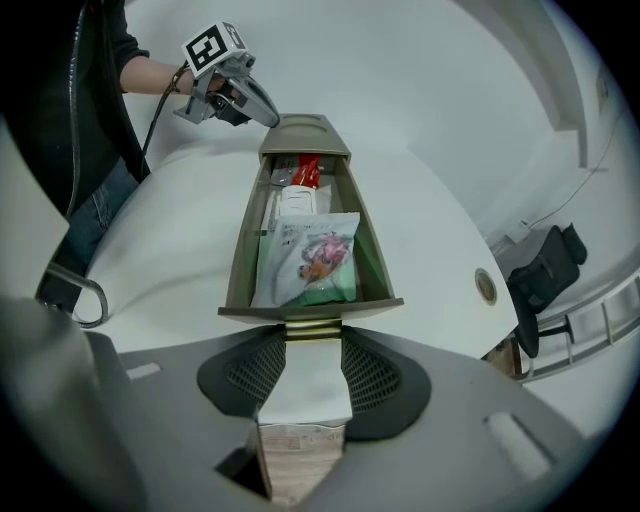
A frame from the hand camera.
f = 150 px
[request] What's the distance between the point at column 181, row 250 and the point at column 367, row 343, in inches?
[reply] 9.0in
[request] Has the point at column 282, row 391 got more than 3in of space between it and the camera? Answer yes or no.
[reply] yes
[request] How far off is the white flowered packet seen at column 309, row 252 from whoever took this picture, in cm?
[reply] 12.3cm
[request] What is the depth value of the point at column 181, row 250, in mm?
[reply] 158mm
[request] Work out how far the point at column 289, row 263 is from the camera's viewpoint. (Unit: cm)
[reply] 12.2cm
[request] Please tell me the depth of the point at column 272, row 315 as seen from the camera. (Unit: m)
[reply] 0.083m
